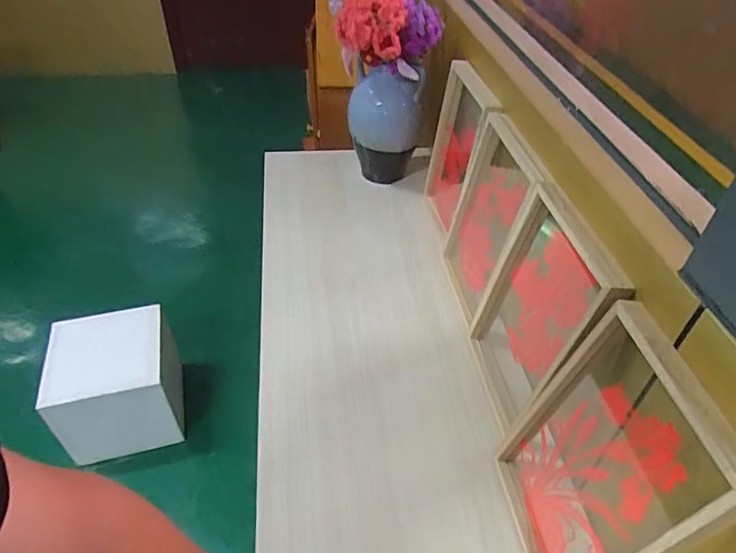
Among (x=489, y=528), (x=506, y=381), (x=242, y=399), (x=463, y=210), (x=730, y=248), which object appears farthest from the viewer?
(x=242, y=399)

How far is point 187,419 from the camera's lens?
1.654 meters

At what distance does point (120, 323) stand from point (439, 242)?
3.292 ft

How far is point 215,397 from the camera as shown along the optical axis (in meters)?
1.708

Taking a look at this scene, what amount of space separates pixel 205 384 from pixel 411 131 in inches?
41.70

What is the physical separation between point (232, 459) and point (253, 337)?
475 millimetres

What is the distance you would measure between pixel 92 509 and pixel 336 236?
0.897 m

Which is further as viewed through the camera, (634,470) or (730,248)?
(634,470)

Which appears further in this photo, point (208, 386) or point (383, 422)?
point (208, 386)

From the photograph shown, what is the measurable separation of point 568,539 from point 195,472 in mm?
1242

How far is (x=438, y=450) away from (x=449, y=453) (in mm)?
16

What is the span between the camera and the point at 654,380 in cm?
51.6

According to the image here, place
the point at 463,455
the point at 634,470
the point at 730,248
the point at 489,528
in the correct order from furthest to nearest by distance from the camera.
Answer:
the point at 463,455
the point at 489,528
the point at 634,470
the point at 730,248

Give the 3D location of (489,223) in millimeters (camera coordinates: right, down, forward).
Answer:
(196, -85, 854)

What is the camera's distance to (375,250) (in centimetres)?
116.6

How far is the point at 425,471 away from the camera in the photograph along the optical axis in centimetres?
72.4

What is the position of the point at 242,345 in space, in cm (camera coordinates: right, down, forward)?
(-45.9, 25.2, 192.5)

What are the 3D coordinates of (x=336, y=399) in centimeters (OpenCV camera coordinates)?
(-4.7, 18.0, 77.5)

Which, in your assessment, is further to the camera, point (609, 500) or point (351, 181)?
point (351, 181)

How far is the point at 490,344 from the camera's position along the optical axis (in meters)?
0.855

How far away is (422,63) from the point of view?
1.065 metres

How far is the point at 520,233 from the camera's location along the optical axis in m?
0.728

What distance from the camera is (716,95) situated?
59.91 inches
